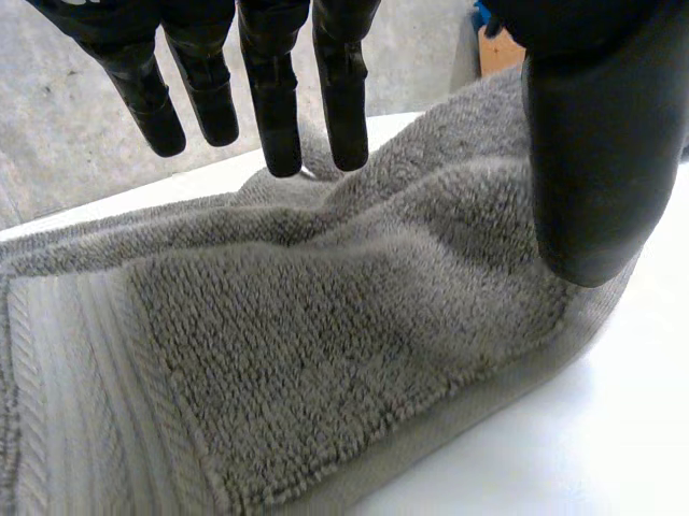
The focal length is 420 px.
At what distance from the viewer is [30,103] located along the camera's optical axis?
0.53m

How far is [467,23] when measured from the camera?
113.3 centimetres

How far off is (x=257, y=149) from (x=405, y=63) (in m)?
0.48

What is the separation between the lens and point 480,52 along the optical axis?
117.4cm

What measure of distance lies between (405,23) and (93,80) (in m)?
0.71

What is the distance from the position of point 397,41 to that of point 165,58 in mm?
569

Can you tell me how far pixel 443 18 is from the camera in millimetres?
1065

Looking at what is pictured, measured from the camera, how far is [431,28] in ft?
3.44

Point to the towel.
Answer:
(324, 356)

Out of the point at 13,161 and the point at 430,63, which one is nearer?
the point at 13,161

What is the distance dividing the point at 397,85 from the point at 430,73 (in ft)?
0.45

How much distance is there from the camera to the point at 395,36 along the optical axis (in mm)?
974

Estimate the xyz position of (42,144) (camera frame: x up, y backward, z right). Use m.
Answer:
(0.153, -0.546, -0.395)

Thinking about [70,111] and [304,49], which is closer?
[70,111]

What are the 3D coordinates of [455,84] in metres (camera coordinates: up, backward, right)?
(0.499, -1.181, 0.310)

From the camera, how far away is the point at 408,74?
103.7 cm

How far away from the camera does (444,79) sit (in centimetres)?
114.2

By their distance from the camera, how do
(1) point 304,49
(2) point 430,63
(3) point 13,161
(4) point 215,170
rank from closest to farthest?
(3) point 13,161 < (4) point 215,170 < (1) point 304,49 < (2) point 430,63
